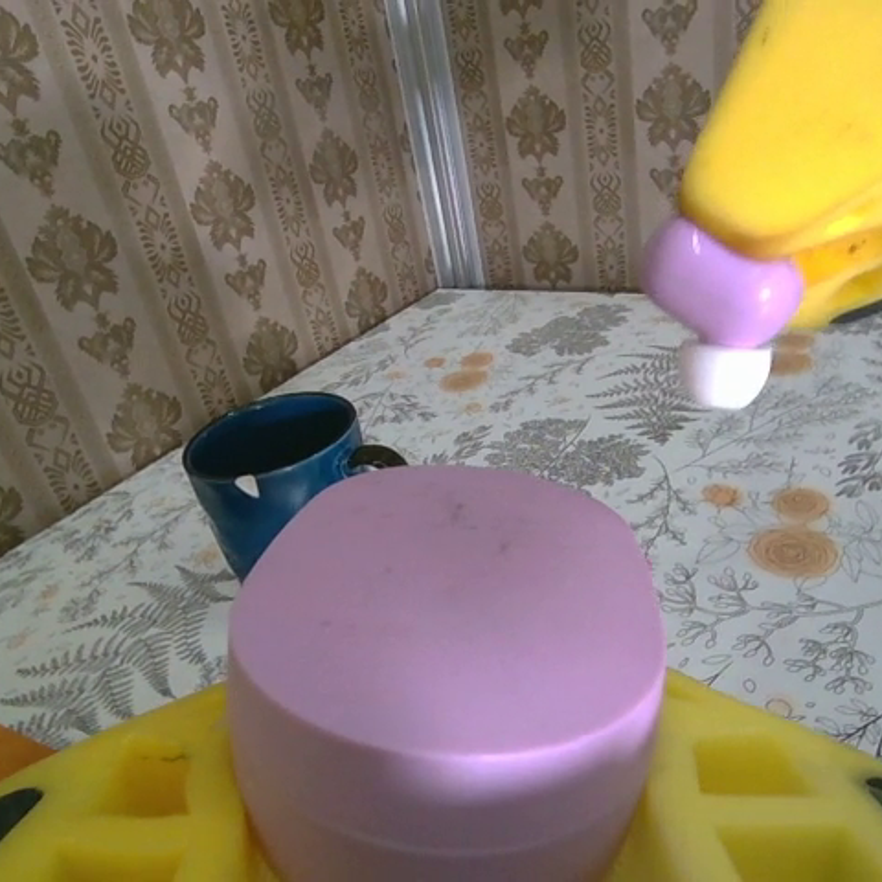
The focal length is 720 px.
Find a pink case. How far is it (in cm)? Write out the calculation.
Position in the image: (445, 642)
Edges: (230, 674), (662, 674)
Apparent size = 662 − 230 = 432 px
True size ≈ 3.4 cm
Depth = focal length × true size / apparent size = 720 × 3.4 / 432 = 5.7 cm
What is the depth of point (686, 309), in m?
0.096
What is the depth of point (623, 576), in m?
0.067
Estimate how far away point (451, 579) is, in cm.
6.3
